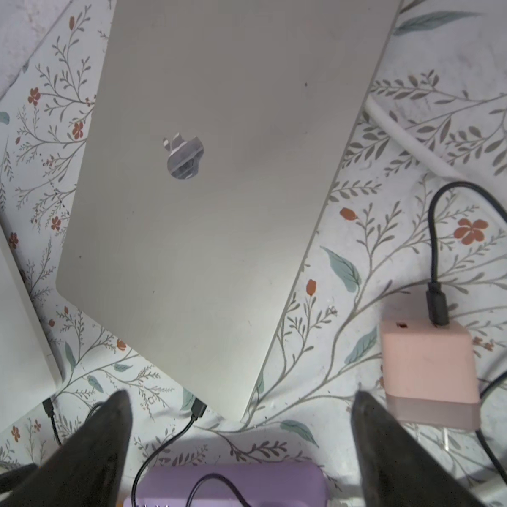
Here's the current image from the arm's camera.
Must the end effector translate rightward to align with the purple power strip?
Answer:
yes
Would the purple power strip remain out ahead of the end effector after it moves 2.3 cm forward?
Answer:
yes
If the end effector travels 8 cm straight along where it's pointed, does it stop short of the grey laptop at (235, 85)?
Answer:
yes
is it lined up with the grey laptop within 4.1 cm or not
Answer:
no
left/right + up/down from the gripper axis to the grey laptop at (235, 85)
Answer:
left by 0.6 cm, up by 9.4 cm
